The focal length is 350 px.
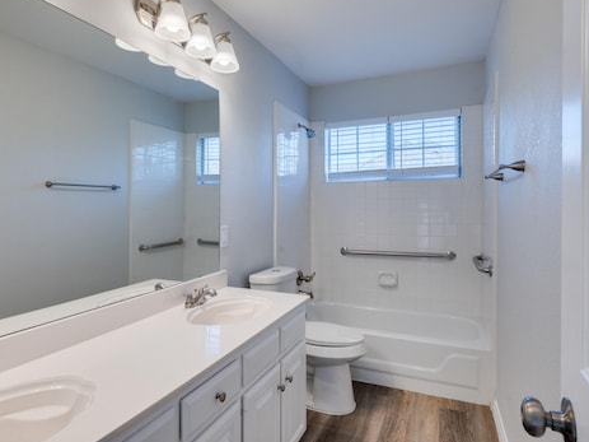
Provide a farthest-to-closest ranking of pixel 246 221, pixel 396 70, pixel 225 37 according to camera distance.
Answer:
pixel 396 70, pixel 246 221, pixel 225 37

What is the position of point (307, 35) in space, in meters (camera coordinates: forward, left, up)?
(2.35, -0.08, 1.26)

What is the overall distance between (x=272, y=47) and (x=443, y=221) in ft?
6.40

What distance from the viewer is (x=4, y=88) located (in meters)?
1.01

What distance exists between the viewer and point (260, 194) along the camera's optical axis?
2453 mm

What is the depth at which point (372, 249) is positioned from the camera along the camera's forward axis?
10.6 feet

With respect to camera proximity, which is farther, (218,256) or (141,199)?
(218,256)

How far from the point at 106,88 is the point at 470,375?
271 centimetres

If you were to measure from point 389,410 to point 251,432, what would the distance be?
132 cm

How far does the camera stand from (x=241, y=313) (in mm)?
1774

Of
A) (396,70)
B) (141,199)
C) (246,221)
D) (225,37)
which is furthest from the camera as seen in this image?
(396,70)

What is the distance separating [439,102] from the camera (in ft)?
9.88

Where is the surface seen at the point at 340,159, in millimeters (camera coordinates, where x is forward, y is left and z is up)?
(3344, -426, 584)

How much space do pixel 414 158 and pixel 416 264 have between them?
919 millimetres

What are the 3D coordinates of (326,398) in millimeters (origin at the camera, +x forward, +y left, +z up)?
(2316, -199, -1144)

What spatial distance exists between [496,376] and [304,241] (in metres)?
1.71

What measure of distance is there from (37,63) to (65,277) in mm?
737

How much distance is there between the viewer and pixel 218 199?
201cm

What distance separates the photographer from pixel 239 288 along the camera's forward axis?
82.9 inches

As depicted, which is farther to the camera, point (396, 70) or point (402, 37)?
point (396, 70)

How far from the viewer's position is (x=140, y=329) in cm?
135

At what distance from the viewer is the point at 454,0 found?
2.01 meters

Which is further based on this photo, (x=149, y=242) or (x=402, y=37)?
(x=402, y=37)
